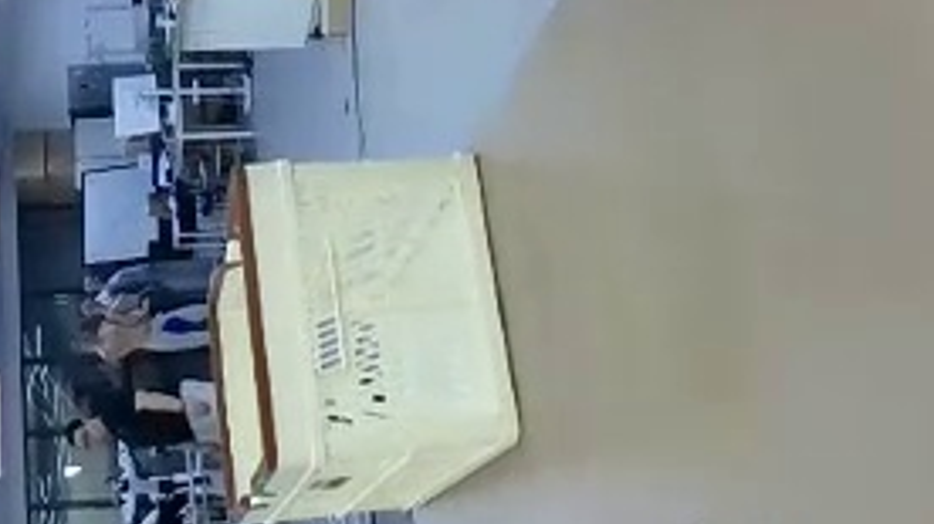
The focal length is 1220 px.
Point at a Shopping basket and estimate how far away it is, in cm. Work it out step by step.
Position in the image: (360, 322)
Endpoints: (266, 342), (506, 333)
Span in pixels = √((506 - 266)² + (342 - 333)²) = 240 px
Real span ≈ 19.5 cm
Distance = focal length × real span / span in pixels = 1220 × 19.5 / 240 = 99.1 cm
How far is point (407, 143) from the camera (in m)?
4.530
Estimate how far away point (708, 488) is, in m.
0.650
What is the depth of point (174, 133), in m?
5.518
